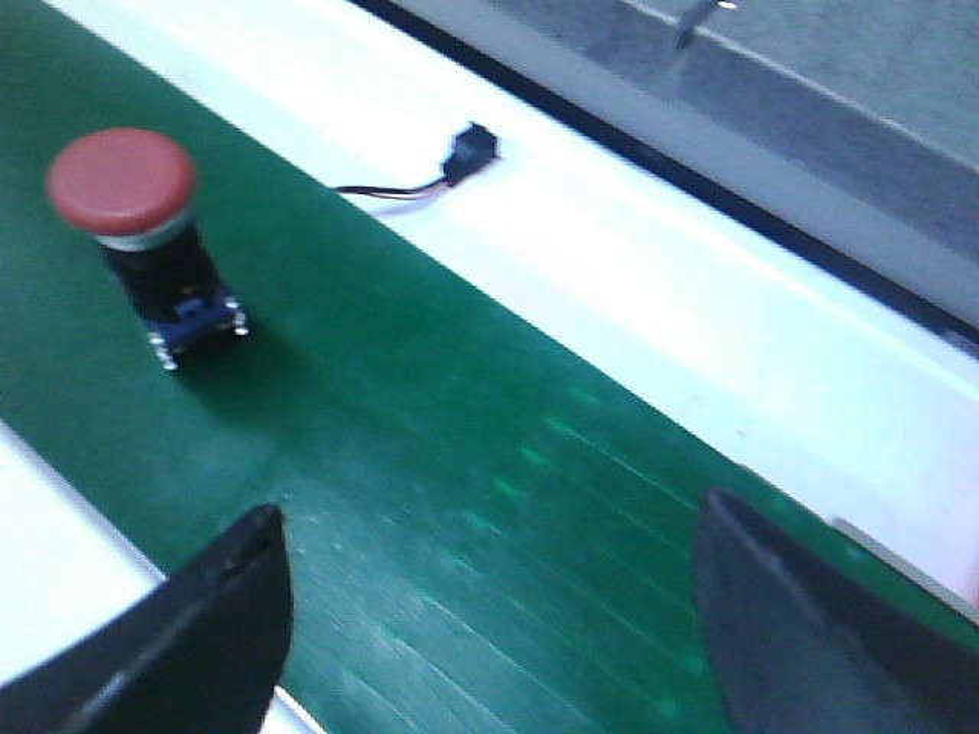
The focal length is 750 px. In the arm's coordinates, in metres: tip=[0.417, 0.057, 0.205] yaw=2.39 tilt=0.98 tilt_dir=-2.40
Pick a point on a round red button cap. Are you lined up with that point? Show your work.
Round red button cap: pixel (120, 179)
Where the gripper would land, going straight down: (459, 705)
Offset right in the picture ≈ -0.095 m
Offset up in the picture ≈ 0.107 m
Picture right, in the arm's axes = (cos(yaw), sin(yaw)) = (cos(2.39), sin(2.39)) = (-0.731, 0.683)
Picture up, in the arm's axes = (-sin(yaw), cos(yaw)) = (-0.683, -0.731)
Move = offset right * picture right + offset up * picture up = -0.095 * (-0.731, 0.683) + 0.107 * (-0.683, -0.731) = (-0.004, -0.143) m
New position = tip + move = (0.417, 0.057) + (-0.004, -0.143) = (0.413, -0.086) m
Length of the move = sqrt((-0.004)^2 + (-0.143)^2) = 0.143 m
Lined up (within 0.02 m)? 0.143 >= 0.02, so no
